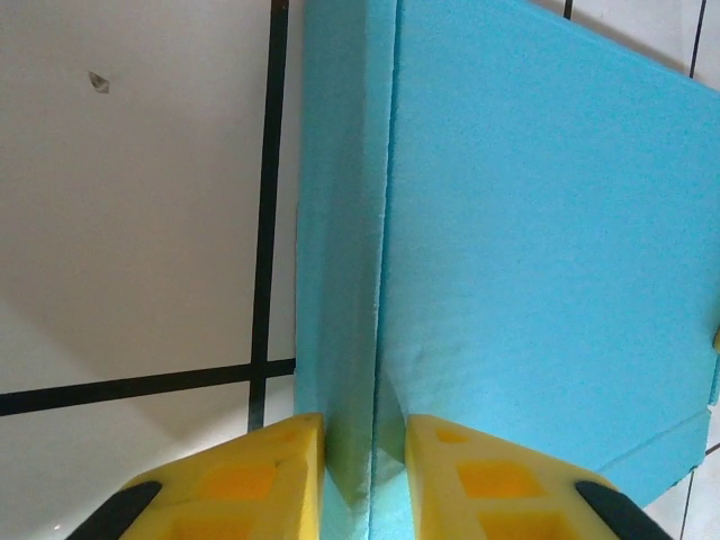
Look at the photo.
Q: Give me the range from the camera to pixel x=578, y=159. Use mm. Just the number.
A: 129
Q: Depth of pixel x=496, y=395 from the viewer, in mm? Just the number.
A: 121
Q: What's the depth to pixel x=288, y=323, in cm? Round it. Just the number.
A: 10
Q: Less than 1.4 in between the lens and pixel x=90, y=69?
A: nope
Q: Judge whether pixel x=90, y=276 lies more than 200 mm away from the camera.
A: nope
